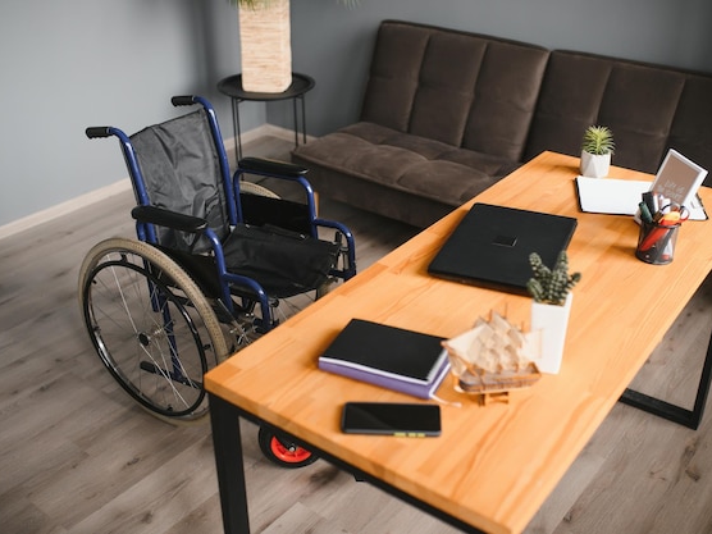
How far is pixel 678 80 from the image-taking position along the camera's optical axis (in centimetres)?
329

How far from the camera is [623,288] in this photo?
1814mm

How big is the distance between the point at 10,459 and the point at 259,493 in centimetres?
79

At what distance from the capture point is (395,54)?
401 centimetres

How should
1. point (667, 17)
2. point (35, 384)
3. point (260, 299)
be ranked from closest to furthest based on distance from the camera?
point (260, 299), point (35, 384), point (667, 17)

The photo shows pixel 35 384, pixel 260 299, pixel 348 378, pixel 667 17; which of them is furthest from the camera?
pixel 667 17

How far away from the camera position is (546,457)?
131 cm

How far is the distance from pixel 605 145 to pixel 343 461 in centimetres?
149

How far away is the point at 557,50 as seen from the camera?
3.63 meters

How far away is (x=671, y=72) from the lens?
3306mm

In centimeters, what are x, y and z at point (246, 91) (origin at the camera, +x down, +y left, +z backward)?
(-89, 55, -405)

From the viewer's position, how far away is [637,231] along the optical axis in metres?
2.09

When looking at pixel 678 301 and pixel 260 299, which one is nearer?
pixel 678 301

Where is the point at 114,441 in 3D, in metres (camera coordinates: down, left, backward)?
(0.54, 0.75, -2.49)

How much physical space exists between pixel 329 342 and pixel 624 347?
0.59 meters

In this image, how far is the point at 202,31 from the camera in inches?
175

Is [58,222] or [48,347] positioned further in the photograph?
[58,222]

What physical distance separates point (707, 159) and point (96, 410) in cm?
251

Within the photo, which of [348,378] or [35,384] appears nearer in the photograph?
[348,378]

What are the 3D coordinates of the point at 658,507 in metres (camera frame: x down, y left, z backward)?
(0.67, -0.84, -2.22)

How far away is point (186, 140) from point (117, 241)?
20.1 inches

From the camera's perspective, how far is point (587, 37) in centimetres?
359

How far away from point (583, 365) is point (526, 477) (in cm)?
35
